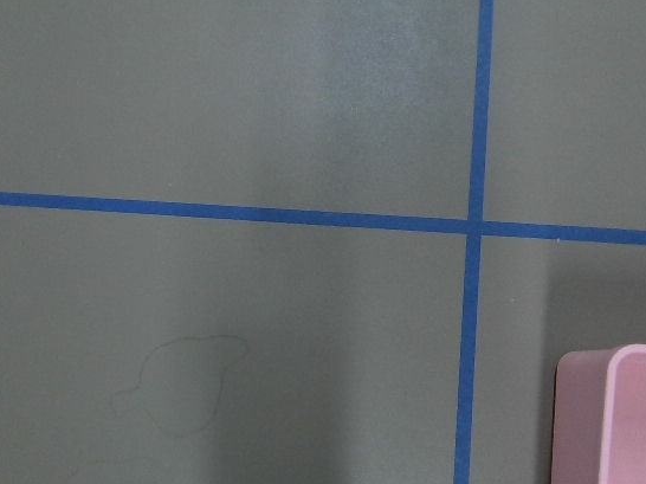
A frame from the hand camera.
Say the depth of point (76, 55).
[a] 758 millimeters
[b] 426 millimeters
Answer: [b]
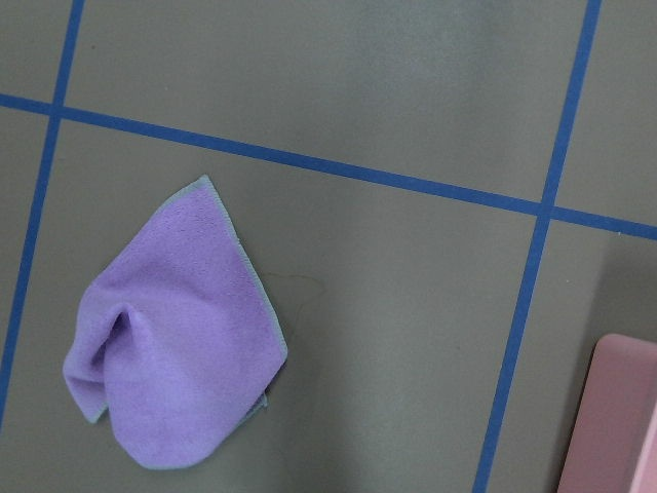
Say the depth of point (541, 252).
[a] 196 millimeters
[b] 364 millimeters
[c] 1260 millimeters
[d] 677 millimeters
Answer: [b]
